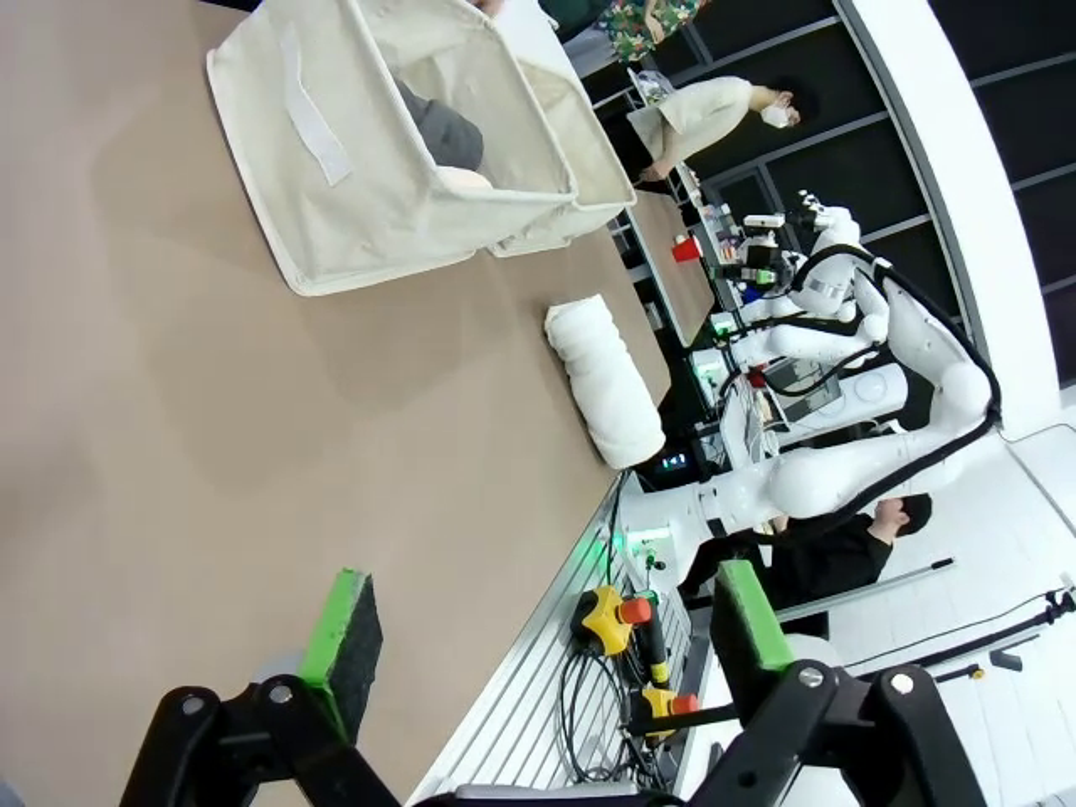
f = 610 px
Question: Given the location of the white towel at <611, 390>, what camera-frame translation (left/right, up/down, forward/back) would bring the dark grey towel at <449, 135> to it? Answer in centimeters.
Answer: 16.7 cm right, then 22.9 cm down, then 19.6 cm forward

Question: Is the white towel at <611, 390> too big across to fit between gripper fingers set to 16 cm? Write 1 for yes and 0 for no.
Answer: 0

